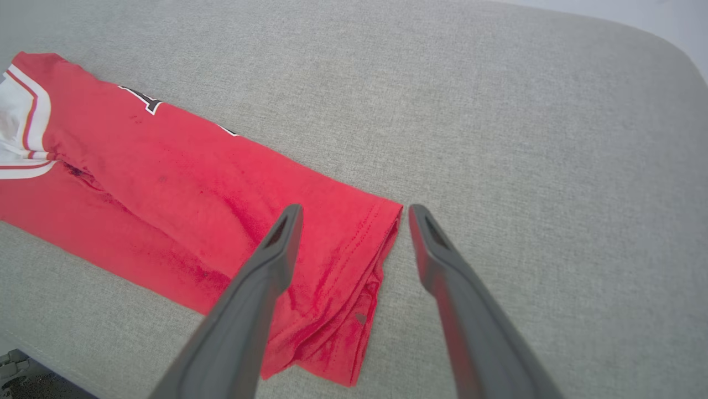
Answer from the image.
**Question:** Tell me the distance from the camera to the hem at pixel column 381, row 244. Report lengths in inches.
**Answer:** 7.0 in.

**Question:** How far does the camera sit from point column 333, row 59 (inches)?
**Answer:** 10.6 in.

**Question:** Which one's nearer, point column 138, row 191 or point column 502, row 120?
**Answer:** Point column 138, row 191.

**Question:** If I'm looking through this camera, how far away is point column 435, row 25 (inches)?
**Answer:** 11.6 in.

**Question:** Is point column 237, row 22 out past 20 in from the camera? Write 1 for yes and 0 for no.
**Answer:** 0

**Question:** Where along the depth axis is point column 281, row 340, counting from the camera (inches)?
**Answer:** 6.1 in.

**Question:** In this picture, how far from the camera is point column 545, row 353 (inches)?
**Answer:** 6.3 in.

